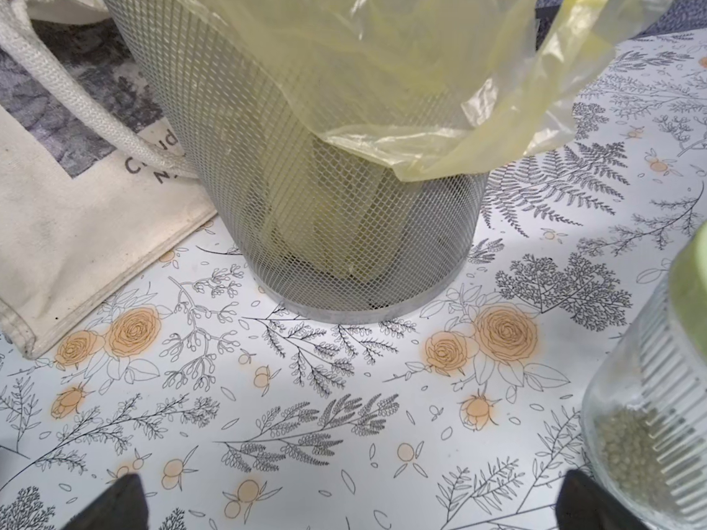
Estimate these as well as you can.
<question>Suppose the cream cloth bag at 36,237 gets flicked horizontally so it crosses the whole picture before leaving. Does it go right or left?</question>
<answer>right</answer>
<question>Starting at the middle of the photo, does the path to the cream cloth bag at 36,237 head towards or away from the right border?</question>
<answer>away from</answer>
